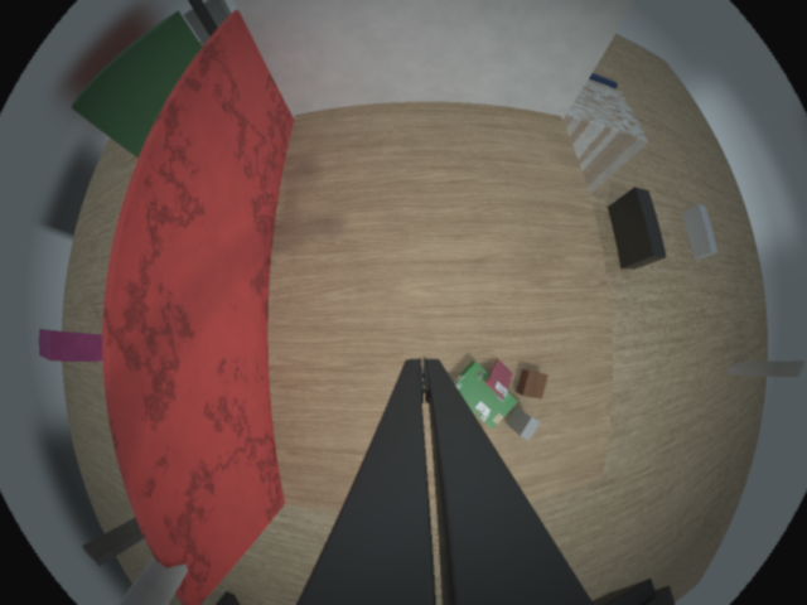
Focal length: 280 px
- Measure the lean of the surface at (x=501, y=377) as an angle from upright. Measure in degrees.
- ~44°.
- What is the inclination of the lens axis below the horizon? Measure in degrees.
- ~82°.
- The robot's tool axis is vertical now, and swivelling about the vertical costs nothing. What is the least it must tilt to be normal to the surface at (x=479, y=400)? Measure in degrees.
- ~0°.
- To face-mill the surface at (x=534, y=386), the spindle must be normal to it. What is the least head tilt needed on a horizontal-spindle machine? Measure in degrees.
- ~90°.
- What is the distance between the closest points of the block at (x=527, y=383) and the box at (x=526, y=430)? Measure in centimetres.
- ~3.0 cm.
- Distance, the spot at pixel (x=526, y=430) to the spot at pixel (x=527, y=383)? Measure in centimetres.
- ~8.9 cm.
